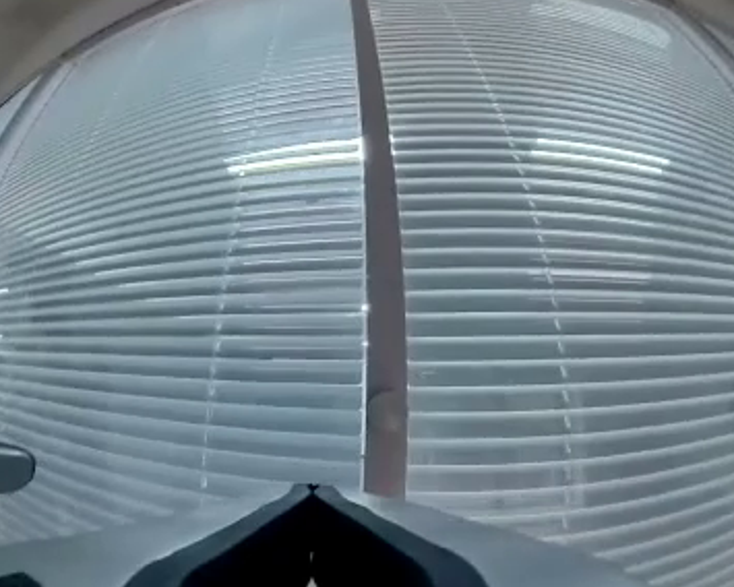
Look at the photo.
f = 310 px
Input: Estimate depth: point (592, 397). Use millimeters.
Output: 229 millimetres
Input: depth from camera for point (327, 389)
Use millimeters.
Output: 238 millimetres
Input: Give me the range from the camera to point (464, 385). Use millimeters.
Output: 238 millimetres
Input: In terms of depth, which comes first from the camera: point (505, 327) or point (108, 218)?
Output: point (505, 327)
Input: dist point (445, 193) to point (592, 397), in millimeters?
Output: 223 millimetres
